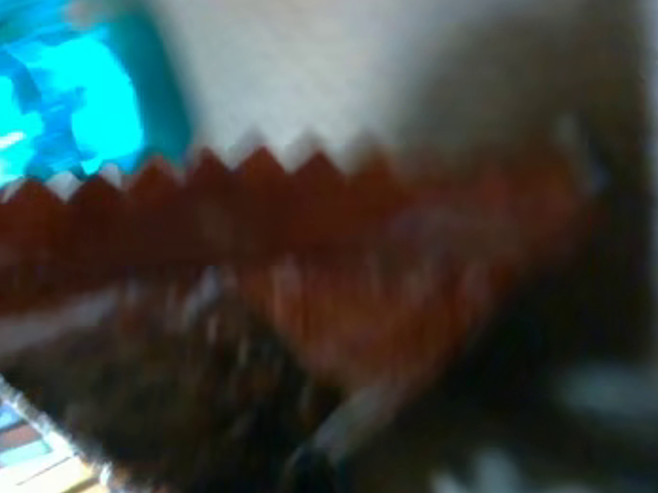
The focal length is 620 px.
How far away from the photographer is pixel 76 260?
67 millimetres

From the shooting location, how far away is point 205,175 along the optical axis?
0.229 feet

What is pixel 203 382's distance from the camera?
67mm

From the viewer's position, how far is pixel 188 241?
69 mm

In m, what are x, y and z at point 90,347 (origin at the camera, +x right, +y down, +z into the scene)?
(-0.027, 0.011, 0.066)

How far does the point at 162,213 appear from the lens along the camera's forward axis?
0.226 feet

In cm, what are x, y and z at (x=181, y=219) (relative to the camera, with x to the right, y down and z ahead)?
(-1.7, -0.3, 6.9)

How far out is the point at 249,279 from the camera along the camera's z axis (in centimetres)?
7.0

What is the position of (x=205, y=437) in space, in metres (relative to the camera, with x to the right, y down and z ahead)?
(-0.014, 0.021, 0.067)

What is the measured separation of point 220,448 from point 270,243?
0.023 m

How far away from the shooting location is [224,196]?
7.0cm

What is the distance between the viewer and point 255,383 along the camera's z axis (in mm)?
69

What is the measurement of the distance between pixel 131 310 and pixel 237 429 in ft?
0.059

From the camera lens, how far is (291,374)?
69 mm

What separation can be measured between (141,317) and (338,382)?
23mm
